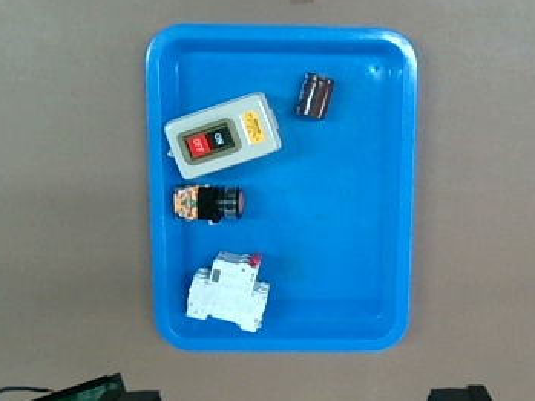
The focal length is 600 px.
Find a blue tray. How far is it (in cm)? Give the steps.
Pixel: (325, 219)
Endpoints: (276, 350), (282, 27)
Apparent size = sqrt((282 - 276)^2 + (350 - 27)^2) = 323 px
Physical size ≈ 32.8 cm
Depth = focal length * physical size / apparent size = 600 * 32.8 / 323 = 60.9 cm
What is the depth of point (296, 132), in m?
0.615
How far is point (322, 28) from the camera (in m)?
0.572
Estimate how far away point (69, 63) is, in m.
0.594
